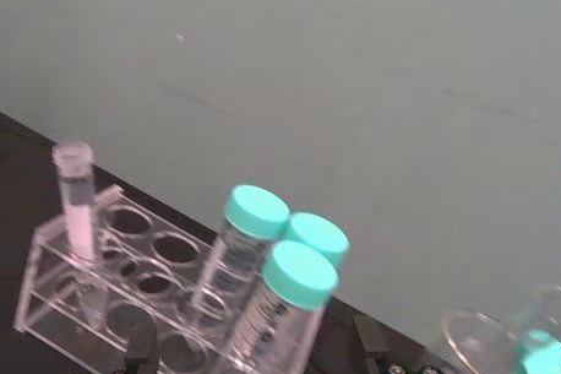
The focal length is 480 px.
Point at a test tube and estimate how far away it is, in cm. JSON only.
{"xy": [72, 158], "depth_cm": 24.2}
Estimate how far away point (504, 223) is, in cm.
69.7
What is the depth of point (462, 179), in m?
0.699
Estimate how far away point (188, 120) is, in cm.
82.7
